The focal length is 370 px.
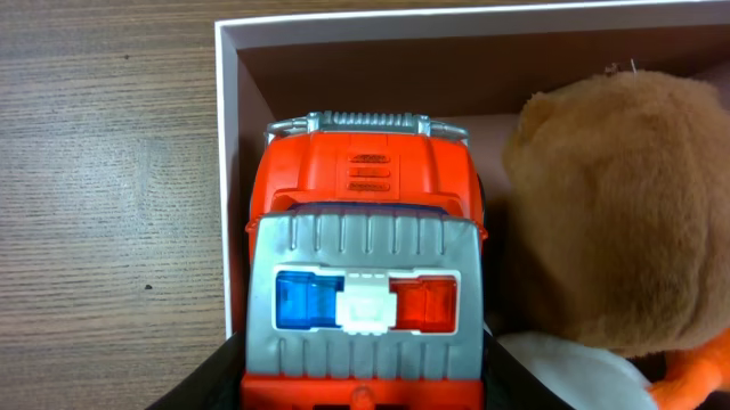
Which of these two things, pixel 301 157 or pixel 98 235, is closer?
pixel 301 157

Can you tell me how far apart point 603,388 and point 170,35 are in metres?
0.246

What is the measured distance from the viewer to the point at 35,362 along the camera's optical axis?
17.4cm

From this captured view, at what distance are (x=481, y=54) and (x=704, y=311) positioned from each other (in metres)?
0.106

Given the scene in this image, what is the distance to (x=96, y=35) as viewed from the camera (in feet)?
0.628

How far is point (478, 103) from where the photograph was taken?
17.3 cm

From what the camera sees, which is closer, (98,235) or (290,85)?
(290,85)

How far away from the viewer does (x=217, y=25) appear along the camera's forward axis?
0.319ft

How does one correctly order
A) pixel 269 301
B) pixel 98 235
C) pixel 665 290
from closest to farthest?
pixel 269 301 → pixel 665 290 → pixel 98 235

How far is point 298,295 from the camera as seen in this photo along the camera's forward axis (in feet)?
0.228

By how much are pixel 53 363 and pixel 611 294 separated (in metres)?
0.239

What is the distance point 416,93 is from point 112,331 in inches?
7.14

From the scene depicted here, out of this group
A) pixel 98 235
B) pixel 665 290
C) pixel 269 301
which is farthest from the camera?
pixel 98 235

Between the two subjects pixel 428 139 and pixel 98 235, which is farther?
pixel 98 235

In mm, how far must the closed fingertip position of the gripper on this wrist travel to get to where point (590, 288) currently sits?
80

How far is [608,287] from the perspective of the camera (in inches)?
4.67

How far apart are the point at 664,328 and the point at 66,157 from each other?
0.858 feet

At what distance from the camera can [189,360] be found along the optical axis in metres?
0.177

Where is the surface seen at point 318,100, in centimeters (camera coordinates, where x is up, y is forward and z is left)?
(4.4, 15.4, 2.0)

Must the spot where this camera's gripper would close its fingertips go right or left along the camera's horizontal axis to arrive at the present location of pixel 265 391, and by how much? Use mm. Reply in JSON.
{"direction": "left", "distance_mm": 18}

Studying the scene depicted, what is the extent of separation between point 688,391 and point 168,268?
21.8 centimetres

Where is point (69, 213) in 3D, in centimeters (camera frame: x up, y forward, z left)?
(-0.4, 18.1, 14.7)

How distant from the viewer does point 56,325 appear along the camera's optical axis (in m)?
0.176

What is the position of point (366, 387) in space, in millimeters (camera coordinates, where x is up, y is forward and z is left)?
(-34, 68, 0)

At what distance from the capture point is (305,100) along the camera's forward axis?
0.152m

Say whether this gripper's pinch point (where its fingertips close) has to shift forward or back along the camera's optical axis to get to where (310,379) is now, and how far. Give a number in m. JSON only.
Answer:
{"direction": "back", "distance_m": 0.027}

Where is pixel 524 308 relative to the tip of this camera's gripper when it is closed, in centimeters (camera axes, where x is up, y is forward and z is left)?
(-0.7, 5.3, -6.4)
